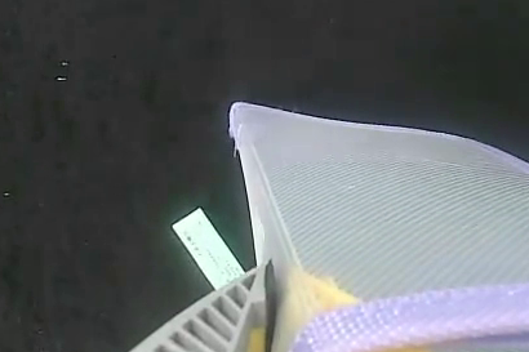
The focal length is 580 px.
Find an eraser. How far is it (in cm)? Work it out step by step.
Pixel: (208, 248)
Edge pixels: (192, 259), (222, 239)
Span in the image = sqrt((222 - 192)^2 + (259 - 239)^2) = 36 px
Actual span ≈ 1.8 cm
Distance from the camera = focal length * actual span / span in the image = 580 * 1.8 / 36 = 29.0 cm
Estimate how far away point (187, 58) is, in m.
0.306
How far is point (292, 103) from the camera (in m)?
0.315
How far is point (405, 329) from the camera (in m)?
0.103
